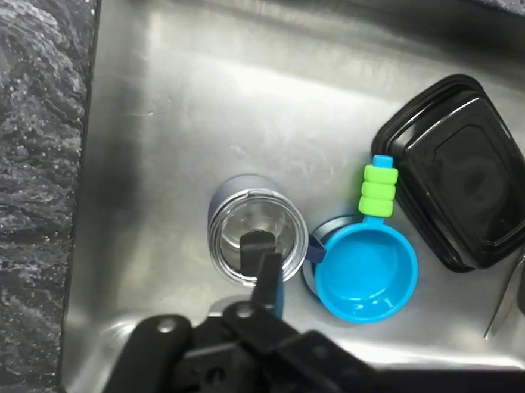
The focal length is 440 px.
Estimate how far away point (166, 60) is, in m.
0.425
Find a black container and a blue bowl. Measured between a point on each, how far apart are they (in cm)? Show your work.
Black container: pixel (470, 197), depth: about 47.5 cm
Blue bowl: pixel (367, 270), depth: about 52.2 cm
Gap across the image: about 13.7 cm
Depth gap = 52.2 - 47.5 = 4.7 cm
Total distance = sqrt(gap across the image^2 + depth gap^2) = sqrt(13.7^2 + 4.7^2) = 14.5 cm
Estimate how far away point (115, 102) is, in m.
0.410
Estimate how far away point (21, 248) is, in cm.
30.3
